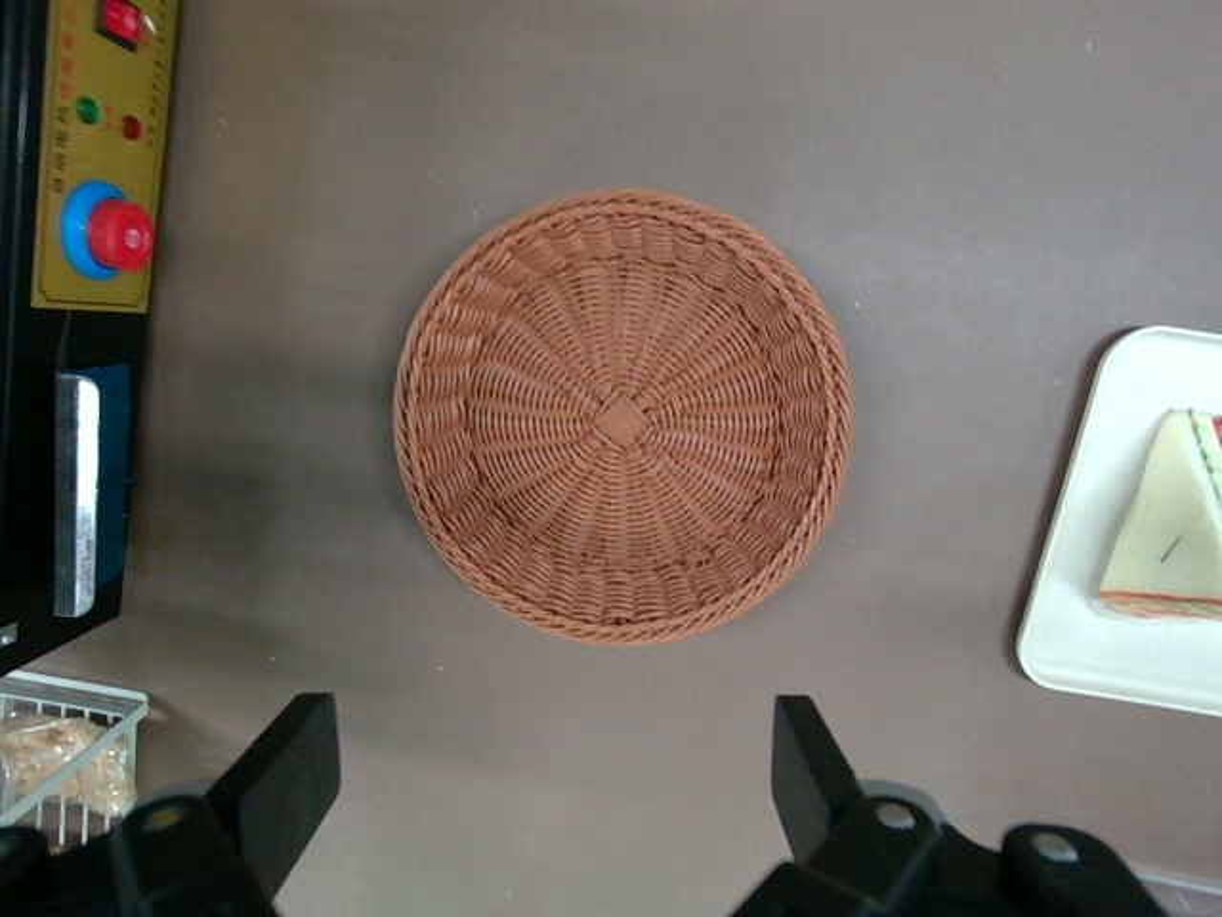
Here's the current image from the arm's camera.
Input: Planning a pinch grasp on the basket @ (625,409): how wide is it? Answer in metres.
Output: 0.294 m.
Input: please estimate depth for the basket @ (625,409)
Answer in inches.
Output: 20.4 in.
